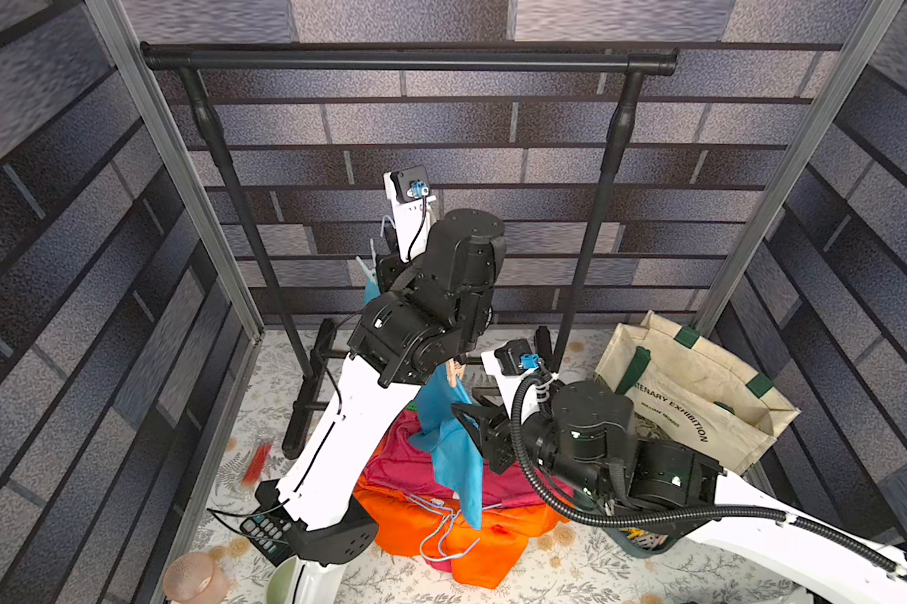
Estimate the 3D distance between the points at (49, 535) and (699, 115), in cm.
125.8
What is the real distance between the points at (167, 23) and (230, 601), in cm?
96.5
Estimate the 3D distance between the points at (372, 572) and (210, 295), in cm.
71.1
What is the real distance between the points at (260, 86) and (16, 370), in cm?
59.5
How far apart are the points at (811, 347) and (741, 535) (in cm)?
66.5
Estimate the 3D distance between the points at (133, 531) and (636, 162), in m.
1.17
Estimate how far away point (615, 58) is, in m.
0.57
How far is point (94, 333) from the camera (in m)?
0.71
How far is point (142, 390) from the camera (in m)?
0.82
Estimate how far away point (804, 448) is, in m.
0.90
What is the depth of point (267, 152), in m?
0.92
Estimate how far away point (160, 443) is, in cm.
87.1
